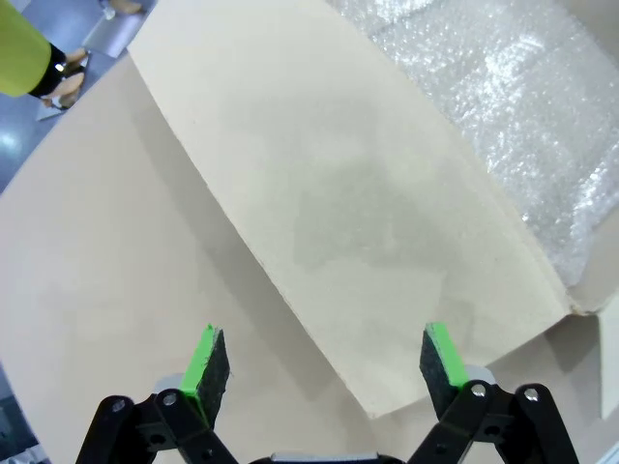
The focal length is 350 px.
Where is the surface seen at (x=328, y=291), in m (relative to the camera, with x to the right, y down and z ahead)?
(0.010, 0.028, 0.182)

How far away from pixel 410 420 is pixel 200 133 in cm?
24.8

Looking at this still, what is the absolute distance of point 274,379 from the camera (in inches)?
9.71

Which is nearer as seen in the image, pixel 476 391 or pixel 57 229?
pixel 476 391

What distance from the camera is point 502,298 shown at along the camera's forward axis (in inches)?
5.58

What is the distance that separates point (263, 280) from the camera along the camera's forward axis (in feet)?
0.83

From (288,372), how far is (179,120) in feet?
0.64

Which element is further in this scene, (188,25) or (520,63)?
(520,63)

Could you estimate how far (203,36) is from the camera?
19.6 centimetres

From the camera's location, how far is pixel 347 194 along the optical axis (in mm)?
170

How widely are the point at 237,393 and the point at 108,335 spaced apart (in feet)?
0.43

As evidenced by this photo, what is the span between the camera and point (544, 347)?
0.22 meters

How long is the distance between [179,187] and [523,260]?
0.815 feet

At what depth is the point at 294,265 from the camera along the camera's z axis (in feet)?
0.62

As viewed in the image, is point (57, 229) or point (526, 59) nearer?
point (526, 59)

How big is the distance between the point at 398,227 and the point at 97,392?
0.31 meters

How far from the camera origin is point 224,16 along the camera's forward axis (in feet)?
0.61

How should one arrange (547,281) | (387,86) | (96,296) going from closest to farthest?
(547,281) → (387,86) → (96,296)

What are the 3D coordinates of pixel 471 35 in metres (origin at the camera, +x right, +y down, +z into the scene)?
(0.136, -0.170, 0.238)

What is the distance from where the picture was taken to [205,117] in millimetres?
202

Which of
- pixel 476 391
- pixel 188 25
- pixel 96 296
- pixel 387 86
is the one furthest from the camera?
pixel 96 296

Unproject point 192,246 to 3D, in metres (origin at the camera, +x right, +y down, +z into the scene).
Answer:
(-0.091, 0.008, 0.265)

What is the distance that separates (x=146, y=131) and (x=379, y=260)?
239mm
